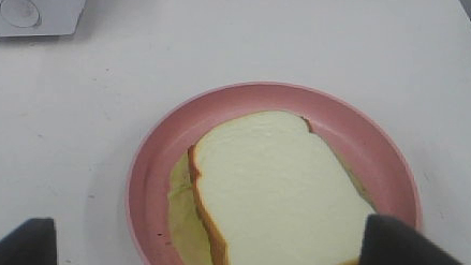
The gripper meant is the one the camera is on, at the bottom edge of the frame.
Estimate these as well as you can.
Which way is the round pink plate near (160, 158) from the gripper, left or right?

Left

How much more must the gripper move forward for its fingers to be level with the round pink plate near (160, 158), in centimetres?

Roughly 28 cm

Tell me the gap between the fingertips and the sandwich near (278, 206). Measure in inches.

Roughly 9 in

